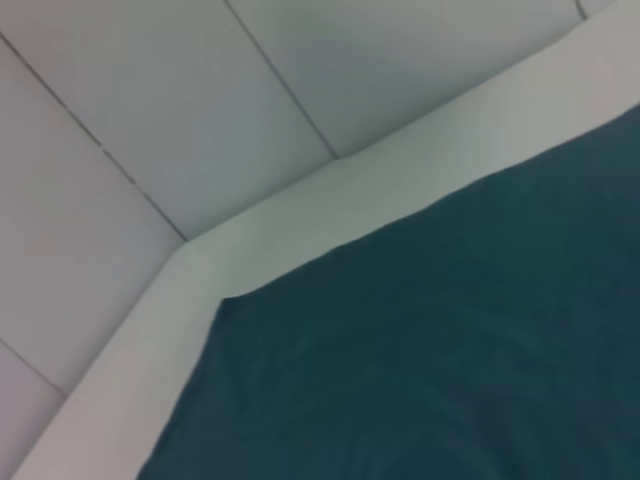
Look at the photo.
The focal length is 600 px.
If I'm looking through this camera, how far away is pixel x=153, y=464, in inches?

22.2 in

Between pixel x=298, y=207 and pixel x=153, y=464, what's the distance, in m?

0.435 m

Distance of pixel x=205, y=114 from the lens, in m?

0.969 m

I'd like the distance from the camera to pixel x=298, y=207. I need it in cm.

89.4 cm

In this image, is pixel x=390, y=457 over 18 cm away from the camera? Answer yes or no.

yes

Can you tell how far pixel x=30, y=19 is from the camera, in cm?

94.2 cm

